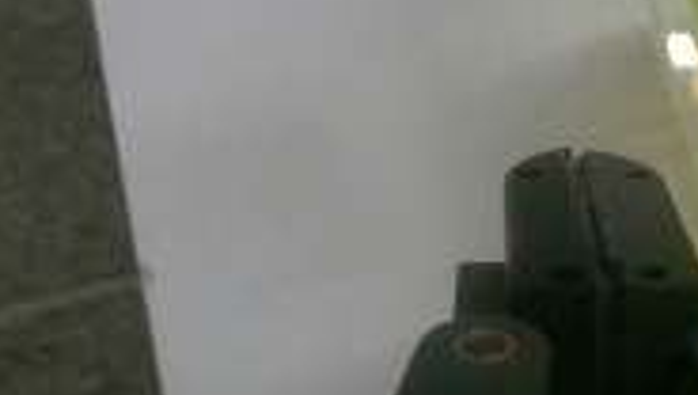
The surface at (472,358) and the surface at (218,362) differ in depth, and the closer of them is the surface at (472,358).
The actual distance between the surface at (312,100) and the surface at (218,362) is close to 5 cm.
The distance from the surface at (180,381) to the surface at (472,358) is 9 cm.
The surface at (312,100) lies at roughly 16 cm from the camera.
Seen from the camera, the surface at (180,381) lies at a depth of 15 cm.
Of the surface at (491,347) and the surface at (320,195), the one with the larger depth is the surface at (320,195).
